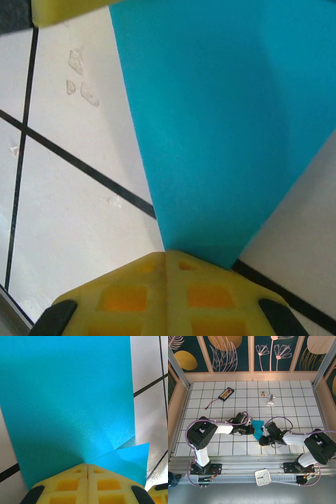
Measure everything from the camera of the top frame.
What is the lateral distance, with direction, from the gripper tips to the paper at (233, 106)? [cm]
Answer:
That's 1.7 cm right.
